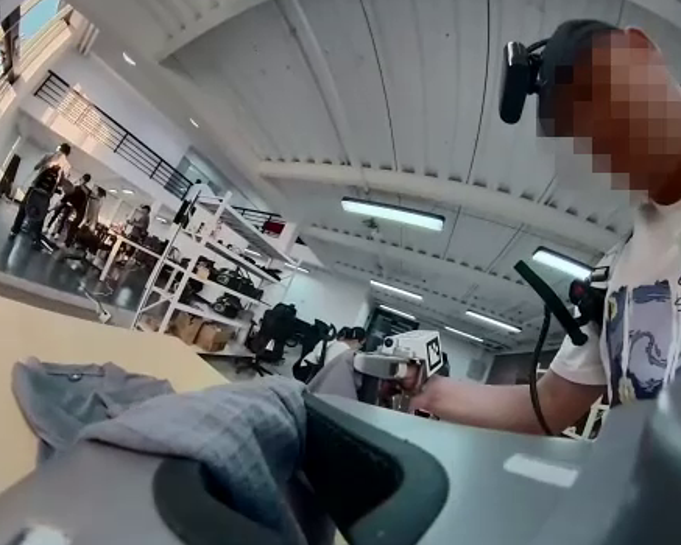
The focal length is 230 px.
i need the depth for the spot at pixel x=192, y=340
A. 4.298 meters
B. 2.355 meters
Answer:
B. 2.355 meters
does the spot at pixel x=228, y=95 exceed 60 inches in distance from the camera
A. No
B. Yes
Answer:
B. Yes
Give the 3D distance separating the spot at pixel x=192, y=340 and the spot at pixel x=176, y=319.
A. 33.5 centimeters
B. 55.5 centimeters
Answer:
A. 33.5 centimeters
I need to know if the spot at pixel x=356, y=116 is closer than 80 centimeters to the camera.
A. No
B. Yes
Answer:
A. No
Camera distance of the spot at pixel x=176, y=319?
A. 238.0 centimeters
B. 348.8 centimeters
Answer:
A. 238.0 centimeters
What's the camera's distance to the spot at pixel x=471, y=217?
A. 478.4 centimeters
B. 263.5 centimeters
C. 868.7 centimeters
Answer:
B. 263.5 centimeters
